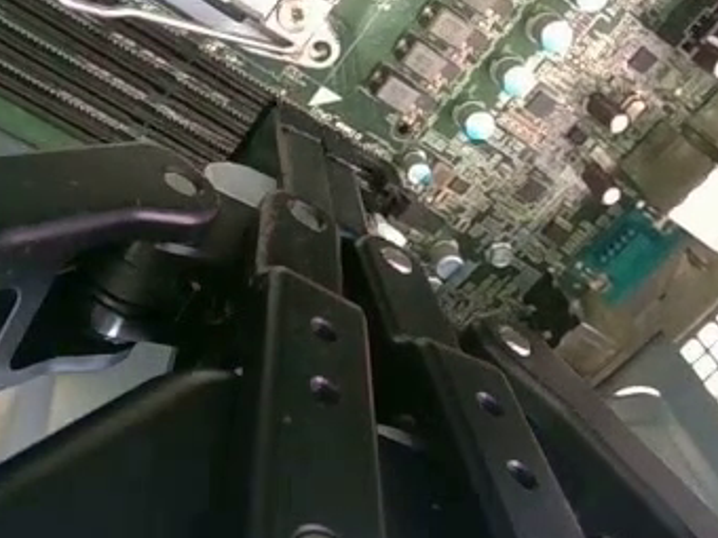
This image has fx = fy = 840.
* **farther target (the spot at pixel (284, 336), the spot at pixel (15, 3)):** The spot at pixel (15, 3).
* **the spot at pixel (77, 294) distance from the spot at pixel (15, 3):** 4.5 inches.
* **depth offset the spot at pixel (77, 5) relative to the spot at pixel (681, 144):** -1.6 inches.
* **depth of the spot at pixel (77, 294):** 4.2 inches.
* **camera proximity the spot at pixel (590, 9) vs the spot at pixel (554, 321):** The spot at pixel (590, 9).
